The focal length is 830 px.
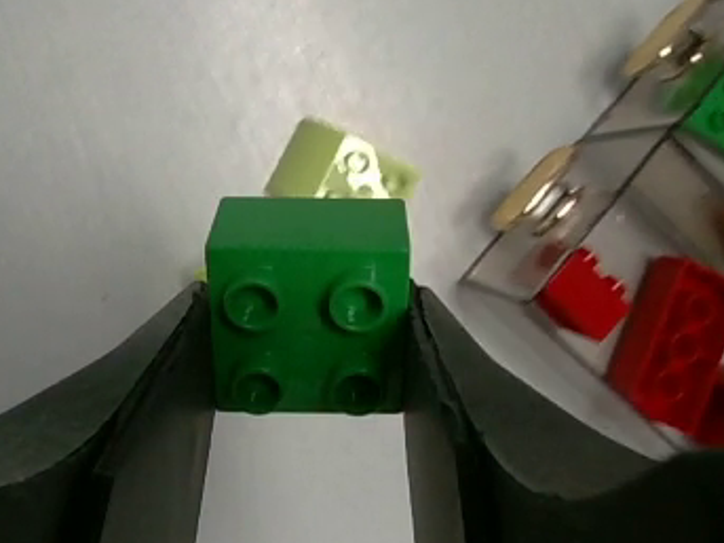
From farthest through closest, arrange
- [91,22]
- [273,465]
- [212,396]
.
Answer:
[273,465] → [91,22] → [212,396]

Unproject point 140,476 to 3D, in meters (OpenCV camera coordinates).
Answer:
(-0.024, 0.022, 0.091)

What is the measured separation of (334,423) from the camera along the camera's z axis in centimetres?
32.8

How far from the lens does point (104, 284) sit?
1.002 ft

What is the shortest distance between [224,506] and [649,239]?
0.203 meters

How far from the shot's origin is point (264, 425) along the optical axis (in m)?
0.322

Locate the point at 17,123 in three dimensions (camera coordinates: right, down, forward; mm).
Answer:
(-125, -54, 294)

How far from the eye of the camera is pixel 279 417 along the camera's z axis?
32.3 centimetres

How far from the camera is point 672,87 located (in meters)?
0.299

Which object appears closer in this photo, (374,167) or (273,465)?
(374,167)

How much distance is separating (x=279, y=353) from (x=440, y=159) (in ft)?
0.668

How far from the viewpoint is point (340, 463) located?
330 millimetres

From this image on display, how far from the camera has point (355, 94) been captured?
0.318m

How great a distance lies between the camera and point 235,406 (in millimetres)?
142

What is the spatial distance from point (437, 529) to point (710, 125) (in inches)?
11.51

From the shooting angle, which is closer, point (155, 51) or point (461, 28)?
point (155, 51)

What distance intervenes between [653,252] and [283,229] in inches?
9.87
